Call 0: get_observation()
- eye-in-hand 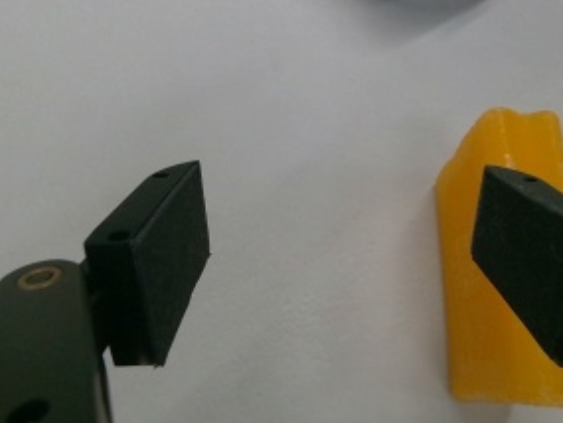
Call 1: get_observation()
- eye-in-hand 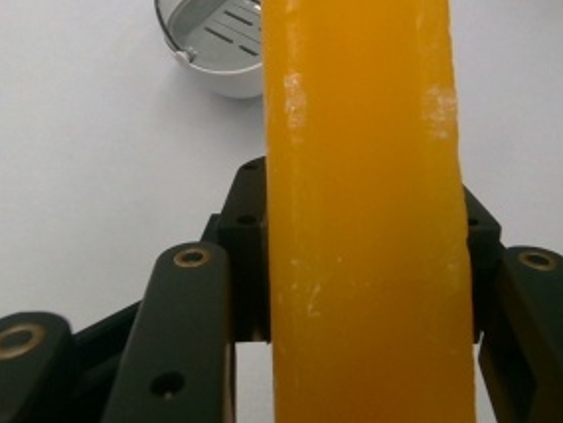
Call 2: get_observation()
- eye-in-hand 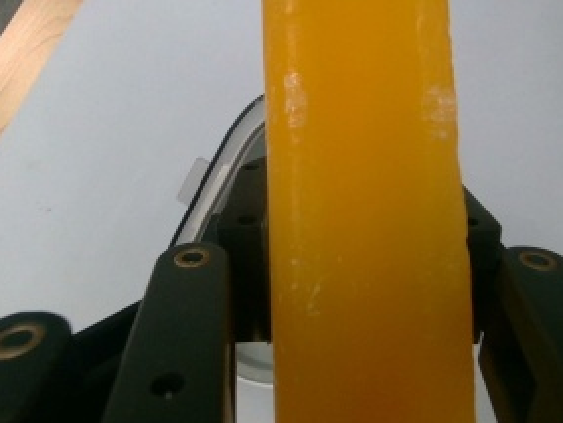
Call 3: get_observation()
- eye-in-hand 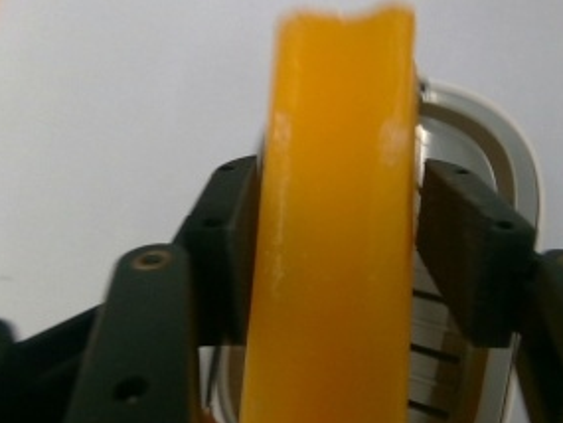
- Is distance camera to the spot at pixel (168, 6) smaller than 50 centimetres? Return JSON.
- {"estimate": true}
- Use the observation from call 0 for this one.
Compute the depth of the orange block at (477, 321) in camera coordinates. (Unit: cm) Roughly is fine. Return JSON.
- {"estimate_cm": 16}
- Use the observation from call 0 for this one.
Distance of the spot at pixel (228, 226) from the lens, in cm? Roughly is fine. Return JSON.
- {"estimate_cm": 21}
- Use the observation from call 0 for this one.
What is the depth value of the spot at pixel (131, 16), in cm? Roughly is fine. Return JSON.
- {"estimate_cm": 26}
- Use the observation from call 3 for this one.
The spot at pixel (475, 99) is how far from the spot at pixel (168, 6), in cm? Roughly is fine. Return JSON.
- {"estimate_cm": 15}
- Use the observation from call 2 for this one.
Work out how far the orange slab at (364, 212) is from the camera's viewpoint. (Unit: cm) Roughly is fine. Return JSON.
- {"estimate_cm": 7}
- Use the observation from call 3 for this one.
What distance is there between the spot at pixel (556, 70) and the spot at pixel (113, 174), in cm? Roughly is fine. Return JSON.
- {"estimate_cm": 20}
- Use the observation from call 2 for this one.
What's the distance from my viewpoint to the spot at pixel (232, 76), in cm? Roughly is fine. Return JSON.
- {"estimate_cm": 26}
